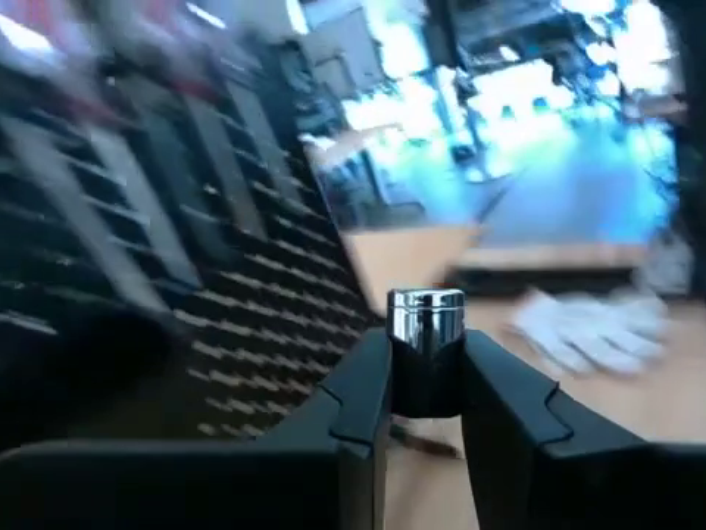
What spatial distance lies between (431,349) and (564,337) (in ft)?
1.730

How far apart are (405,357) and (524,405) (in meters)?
0.030

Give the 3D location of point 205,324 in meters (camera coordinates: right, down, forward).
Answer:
(-0.096, 0.039, 0.316)

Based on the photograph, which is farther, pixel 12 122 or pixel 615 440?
pixel 12 122

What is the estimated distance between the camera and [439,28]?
4.067 metres

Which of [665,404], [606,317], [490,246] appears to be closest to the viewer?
[665,404]

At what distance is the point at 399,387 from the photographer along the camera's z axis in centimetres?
9.3

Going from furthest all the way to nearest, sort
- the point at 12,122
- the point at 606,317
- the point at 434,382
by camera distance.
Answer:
the point at 606,317
the point at 12,122
the point at 434,382

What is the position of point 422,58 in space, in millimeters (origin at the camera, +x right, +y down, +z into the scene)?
(620, -1824, 4181)

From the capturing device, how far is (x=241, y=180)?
345 mm

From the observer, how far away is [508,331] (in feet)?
2.073

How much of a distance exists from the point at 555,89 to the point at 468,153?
0.847 m

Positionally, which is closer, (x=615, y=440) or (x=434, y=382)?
(x=615, y=440)

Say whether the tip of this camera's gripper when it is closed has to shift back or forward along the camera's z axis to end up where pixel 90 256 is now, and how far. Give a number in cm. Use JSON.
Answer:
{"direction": "forward", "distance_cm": 15.8}

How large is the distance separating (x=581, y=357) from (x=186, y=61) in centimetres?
48.7

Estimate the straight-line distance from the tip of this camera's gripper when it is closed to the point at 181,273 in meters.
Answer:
0.233

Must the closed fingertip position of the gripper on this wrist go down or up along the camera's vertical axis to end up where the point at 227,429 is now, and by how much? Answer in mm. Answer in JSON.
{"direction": "down", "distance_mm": 90}

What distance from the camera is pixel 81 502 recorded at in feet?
0.120

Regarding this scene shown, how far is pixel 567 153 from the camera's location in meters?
3.717

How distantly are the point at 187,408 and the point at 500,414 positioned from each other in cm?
27.4

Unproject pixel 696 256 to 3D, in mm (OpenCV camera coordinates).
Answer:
(402, -9, 533)

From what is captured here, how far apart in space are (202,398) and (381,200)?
3725 mm

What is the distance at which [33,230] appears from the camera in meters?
0.248

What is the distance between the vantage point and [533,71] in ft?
12.371

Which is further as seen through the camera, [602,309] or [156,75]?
[602,309]

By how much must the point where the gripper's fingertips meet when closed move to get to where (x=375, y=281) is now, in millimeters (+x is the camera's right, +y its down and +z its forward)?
(31, 14, 852)

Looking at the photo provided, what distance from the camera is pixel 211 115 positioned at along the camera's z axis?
0.325 meters
